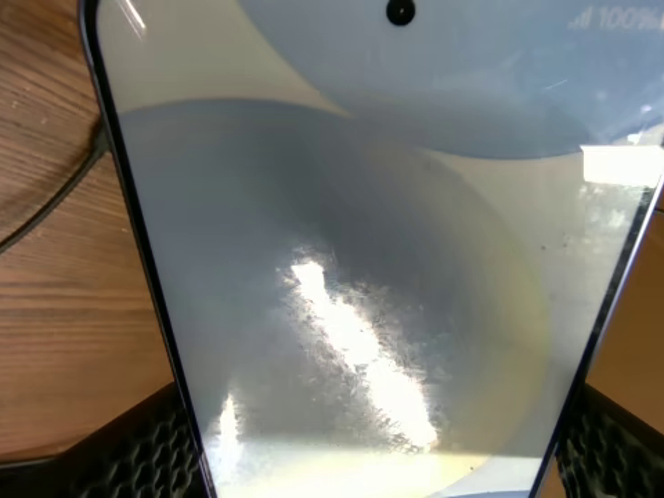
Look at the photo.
How far are the point at (x=614, y=479) and the point at (x=656, y=375) from each other?
1. 0.276 meters
2. 0.161 meters
3. 0.476 meters
4. 0.818 meters
-> 4
I want to know how far the point at (x=14, y=354) is from the camera.
1. 0.078 meters
2. 0.619 meters
3. 0.310 meters
4. 0.155 meters
-> 3
Depth of the point at (x=224, y=386) from the viewer?
1. 0.202 meters
2. 0.128 meters
3. 0.051 meters
4. 0.081 meters
-> 4
How much more distant than the point at (x=143, y=199) is the point at (x=226, y=458)?
1. 0.003 meters
2. 0.013 meters
3. 0.006 meters
4. 0.026 meters
-> 4
Who's closer to the camera, the point at (x=656, y=375) or the point at (x=512, y=271)?
1. the point at (x=512, y=271)
2. the point at (x=656, y=375)
-> 1
need distance the point at (x=14, y=354) to the point at (x=224, y=386)
1. 0.604 meters
2. 0.301 meters
-> 2
What's the 3D distance the point at (x=512, y=271) to the point at (x=143, y=199)?
1. 0.028 meters
2. 0.008 meters
3. 0.055 meters
4. 0.015 meters
-> 3
what is distance of the point at (x=614, y=479) to the camera
1. 0.011 meters
2. 0.035 meters
3. 0.020 meters
4. 0.062 meters
-> 4
